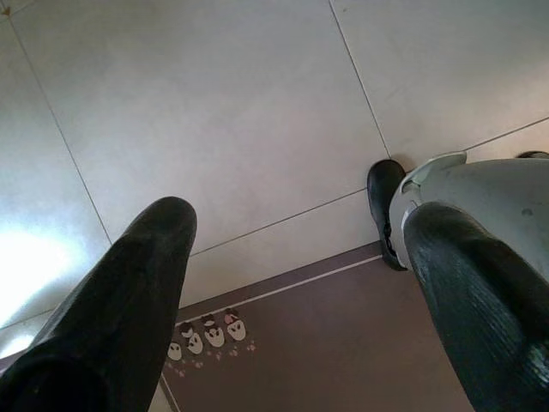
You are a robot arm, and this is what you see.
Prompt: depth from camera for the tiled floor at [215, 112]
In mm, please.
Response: 598 mm or so.

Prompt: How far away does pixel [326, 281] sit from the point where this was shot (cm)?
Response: Somewhere near 63.6 cm.

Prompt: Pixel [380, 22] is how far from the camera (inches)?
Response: Roughly 22.0 in.

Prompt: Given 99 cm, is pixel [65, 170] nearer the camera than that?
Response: Yes

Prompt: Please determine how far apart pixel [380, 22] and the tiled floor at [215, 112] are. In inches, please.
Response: ~12.0 in

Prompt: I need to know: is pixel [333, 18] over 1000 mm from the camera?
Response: No

